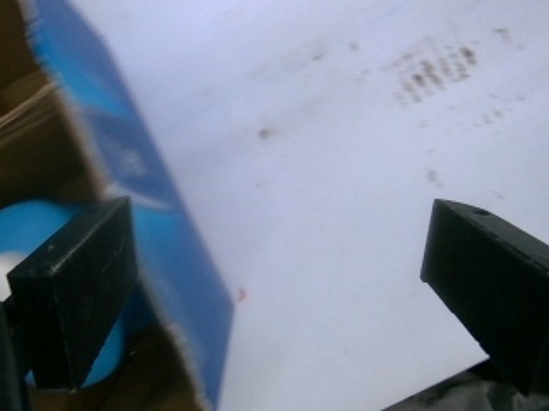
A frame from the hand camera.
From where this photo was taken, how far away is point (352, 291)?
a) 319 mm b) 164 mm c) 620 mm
a
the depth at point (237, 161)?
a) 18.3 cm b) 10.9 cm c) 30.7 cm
c
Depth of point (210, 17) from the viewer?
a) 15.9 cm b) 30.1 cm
b
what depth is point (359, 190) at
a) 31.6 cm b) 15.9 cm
a
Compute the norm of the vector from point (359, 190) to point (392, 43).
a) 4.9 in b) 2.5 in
a
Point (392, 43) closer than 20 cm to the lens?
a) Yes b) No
b
